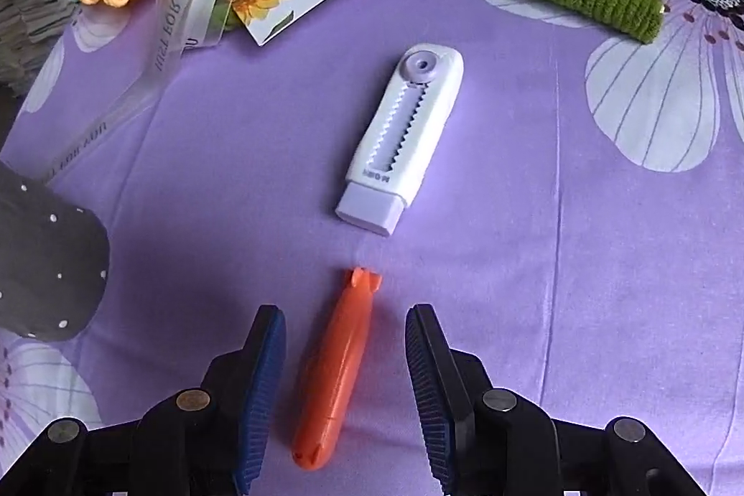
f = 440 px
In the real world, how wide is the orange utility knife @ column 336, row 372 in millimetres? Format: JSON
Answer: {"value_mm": 16}
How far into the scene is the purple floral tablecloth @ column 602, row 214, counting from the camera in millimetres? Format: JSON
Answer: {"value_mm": 135}
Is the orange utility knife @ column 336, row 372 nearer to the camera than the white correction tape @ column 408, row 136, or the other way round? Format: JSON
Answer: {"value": "orange utility knife"}
